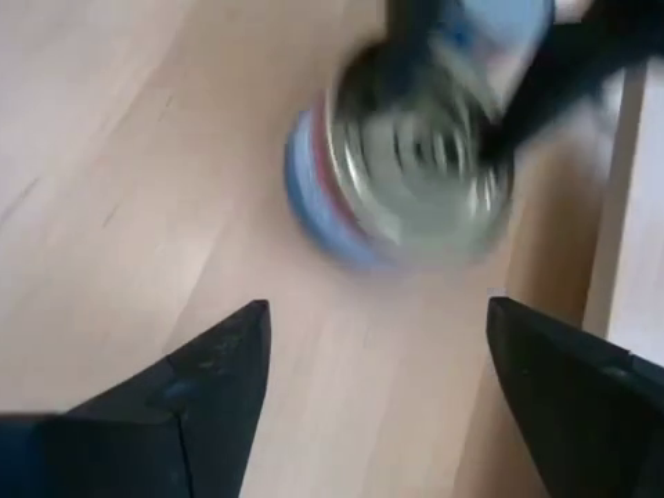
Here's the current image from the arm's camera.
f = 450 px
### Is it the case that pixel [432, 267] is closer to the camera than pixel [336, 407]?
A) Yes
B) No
B) No

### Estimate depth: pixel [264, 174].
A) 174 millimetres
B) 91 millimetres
A) 174 millimetres

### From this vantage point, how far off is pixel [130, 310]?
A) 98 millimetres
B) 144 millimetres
B) 144 millimetres

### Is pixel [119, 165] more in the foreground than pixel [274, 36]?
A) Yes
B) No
A) Yes

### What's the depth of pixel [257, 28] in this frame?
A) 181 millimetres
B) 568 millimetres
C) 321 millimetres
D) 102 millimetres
A) 181 millimetres

